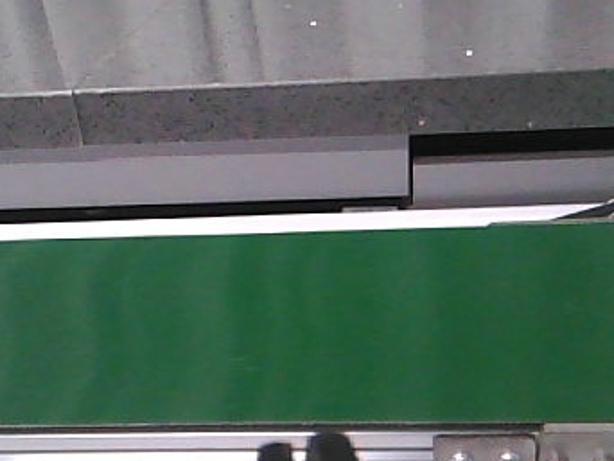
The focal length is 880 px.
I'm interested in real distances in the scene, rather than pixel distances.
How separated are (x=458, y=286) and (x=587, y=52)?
28.3 cm

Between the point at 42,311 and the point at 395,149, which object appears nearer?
the point at 42,311

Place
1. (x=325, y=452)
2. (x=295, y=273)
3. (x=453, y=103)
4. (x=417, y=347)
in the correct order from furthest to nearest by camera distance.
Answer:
(x=453, y=103), (x=295, y=273), (x=417, y=347), (x=325, y=452)

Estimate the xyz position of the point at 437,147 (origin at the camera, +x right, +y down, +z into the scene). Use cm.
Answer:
(9.0, -5.7, 61.3)

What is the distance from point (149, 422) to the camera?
0.997 ft

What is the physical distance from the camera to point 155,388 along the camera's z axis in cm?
32.2

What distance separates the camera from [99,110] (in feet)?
1.942

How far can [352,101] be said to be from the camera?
579mm

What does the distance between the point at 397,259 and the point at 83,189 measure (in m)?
0.311

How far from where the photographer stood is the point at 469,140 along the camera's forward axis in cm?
61.0

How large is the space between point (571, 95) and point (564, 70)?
0.055 ft

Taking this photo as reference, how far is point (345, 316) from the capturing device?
0.360 m

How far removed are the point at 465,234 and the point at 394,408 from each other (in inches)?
5.45

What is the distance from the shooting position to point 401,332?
1.135 ft

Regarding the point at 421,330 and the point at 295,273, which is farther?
the point at 295,273

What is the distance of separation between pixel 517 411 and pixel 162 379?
0.128m

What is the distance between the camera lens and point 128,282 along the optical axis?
0.398m

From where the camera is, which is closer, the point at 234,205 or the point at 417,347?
the point at 417,347

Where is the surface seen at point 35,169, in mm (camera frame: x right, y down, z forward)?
(-193, -43, 628)

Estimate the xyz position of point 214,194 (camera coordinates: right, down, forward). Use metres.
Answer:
(-0.066, -0.026, 0.630)

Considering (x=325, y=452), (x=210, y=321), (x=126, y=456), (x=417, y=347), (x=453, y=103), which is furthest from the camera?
(x=453, y=103)

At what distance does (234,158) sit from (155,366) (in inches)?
11.73

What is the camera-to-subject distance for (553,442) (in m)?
0.287
